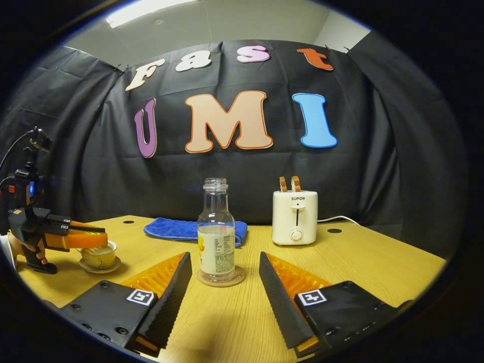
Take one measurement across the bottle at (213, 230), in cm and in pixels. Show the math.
True size ≈ 5.5 cm
Edges: (197, 230), (234, 230)
Apparent size = 234 − 197 = 37 px
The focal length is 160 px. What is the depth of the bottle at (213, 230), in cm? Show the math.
Depth = focal length × true size ÷ apparent size = 160 × 5.5 ÷ 37 = 23.8 cm
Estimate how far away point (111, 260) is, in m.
0.21
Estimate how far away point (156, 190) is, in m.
0.73
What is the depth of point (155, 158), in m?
0.72
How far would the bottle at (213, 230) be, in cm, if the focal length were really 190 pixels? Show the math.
Depth = focal length × true size ÷ apparent size = 190 × 5.5 ÷ 37 = 28.2 cm
